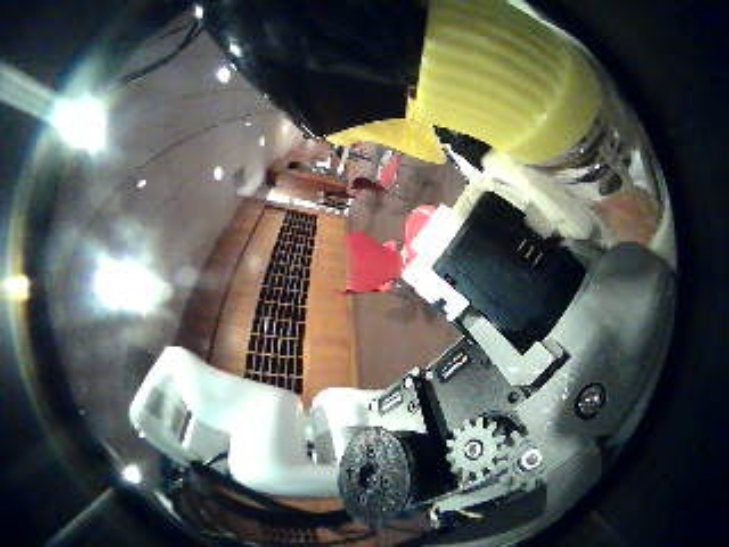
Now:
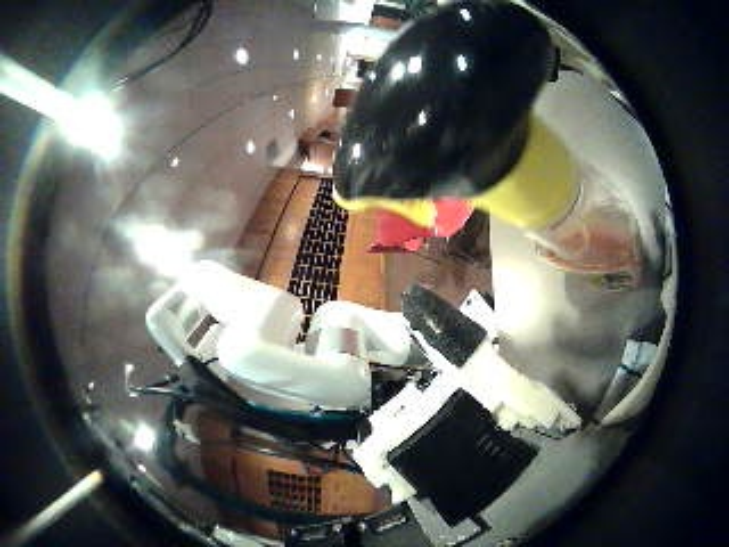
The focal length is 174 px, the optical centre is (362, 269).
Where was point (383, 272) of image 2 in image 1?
[351, 307]
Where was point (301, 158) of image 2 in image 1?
[268, 188]
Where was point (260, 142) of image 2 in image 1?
[229, 168]
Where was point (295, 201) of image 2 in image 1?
[259, 234]
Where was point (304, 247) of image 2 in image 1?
[268, 282]
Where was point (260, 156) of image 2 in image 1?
[228, 183]
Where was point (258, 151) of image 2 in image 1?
[226, 178]
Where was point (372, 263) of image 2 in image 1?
[339, 298]
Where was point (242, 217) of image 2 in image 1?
[205, 248]
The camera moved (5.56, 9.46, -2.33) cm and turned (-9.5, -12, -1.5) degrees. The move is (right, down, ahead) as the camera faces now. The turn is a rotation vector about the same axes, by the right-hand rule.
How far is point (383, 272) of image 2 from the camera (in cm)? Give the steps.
In image 1: (351, 307)
Lens distortion: small
With the camera's turn undone = (351, 307) rotated by (9.5, 12, 1.5) degrees = (387, 278)
Shift in y = 278 - 272 = 6 px, too small to triangulate
Depth ≈ 276.7 cm
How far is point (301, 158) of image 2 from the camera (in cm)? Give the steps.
In image 1: (268, 188)
Lens distortion: too large to triangulate
Depth ≈ 340.6 cm
